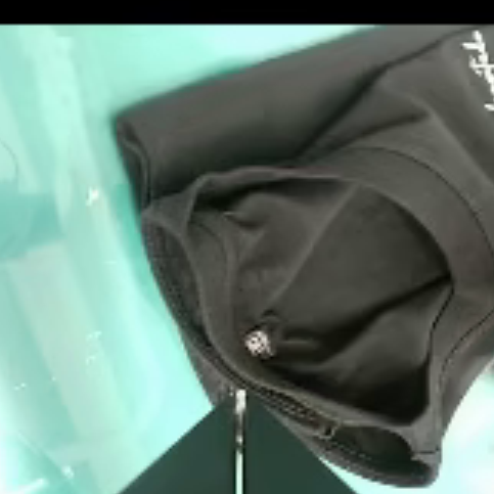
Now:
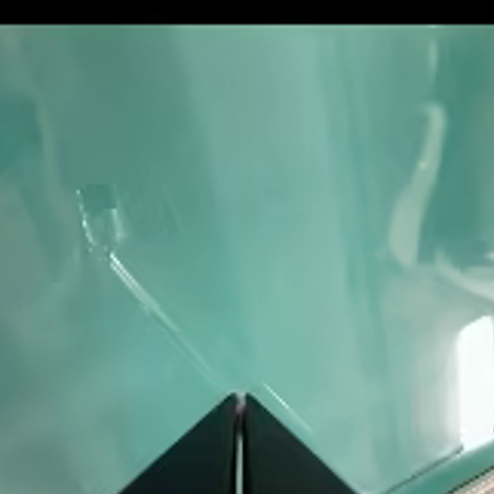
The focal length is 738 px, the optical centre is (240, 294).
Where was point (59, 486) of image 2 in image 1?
out of view
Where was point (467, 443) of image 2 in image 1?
out of view
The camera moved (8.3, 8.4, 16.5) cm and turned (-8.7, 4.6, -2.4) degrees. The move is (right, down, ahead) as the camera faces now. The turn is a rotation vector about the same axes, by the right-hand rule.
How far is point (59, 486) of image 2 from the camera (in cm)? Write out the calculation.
In image 1: out of view, so can't triangulate
Depth by eye ≈ 32.1 cm
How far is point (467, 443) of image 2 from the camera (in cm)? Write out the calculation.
In image 1: out of view, so can't triangulate
Depth by eye ≈ 43.1 cm
